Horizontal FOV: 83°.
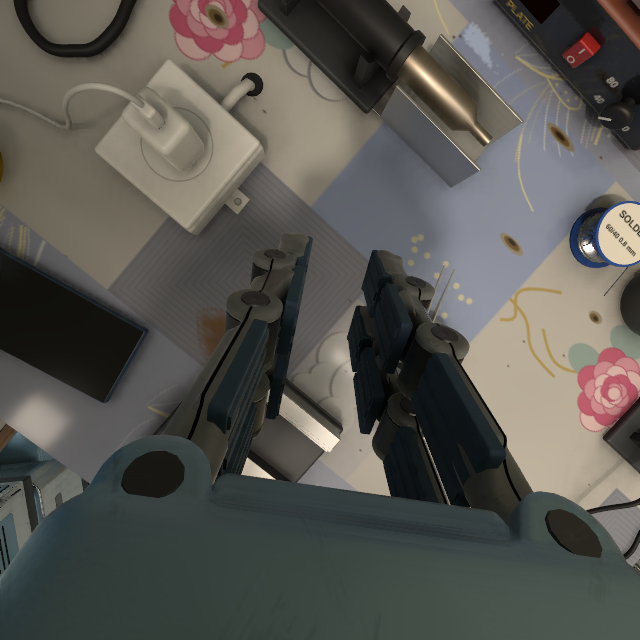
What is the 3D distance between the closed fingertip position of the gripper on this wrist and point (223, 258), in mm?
175

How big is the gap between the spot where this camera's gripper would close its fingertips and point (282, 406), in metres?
0.150

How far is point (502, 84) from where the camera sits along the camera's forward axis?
29.4 cm

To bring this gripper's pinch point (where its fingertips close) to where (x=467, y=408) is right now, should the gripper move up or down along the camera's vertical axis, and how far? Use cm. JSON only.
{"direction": "down", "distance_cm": 2.2}

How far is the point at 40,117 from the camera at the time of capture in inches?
10.69

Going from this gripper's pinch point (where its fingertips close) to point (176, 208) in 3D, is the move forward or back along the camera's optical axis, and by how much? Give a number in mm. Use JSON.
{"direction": "forward", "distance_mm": 110}

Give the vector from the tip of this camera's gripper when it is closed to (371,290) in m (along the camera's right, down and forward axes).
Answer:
(0.016, -0.009, -0.006)

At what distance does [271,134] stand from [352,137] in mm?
65

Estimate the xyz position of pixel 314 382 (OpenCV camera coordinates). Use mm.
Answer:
(-5, 54, 311)

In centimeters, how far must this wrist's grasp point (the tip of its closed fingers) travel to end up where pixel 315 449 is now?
19.2

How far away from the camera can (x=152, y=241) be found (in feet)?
0.949

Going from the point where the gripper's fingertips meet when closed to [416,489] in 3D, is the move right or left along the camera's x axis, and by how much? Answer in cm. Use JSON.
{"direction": "right", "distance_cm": 2.0}

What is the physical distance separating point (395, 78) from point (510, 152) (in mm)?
119

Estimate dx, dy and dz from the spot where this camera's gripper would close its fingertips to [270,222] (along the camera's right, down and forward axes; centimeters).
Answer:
(-4.5, -7.7, 14.5)

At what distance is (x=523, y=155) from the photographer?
11.86 inches

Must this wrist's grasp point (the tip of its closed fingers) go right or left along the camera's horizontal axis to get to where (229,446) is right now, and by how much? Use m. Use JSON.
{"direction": "left", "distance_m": 0.022}

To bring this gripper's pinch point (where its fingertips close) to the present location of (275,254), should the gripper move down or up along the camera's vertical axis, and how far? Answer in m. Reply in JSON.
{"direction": "up", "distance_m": 0.020}

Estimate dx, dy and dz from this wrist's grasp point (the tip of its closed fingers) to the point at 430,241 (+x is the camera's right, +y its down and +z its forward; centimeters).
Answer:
(8.9, -6.4, 15.5)

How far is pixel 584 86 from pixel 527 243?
12.6 centimetres

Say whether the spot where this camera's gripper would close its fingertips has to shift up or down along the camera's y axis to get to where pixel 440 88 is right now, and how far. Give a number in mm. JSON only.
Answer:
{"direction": "up", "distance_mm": 154}
